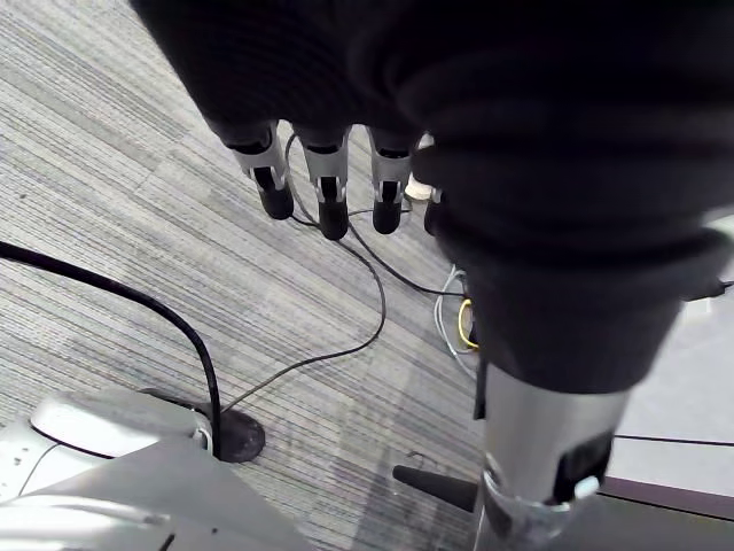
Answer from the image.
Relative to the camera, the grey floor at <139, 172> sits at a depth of 558 mm.
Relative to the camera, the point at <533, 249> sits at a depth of 48 mm.
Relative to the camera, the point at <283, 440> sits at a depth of 558 mm.
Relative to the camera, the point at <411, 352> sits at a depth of 709 mm.
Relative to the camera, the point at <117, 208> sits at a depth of 531 mm.
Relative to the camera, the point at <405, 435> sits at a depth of 660 mm.
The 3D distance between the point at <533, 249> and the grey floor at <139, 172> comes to 678 mm.
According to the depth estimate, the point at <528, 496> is 76 mm from the camera.
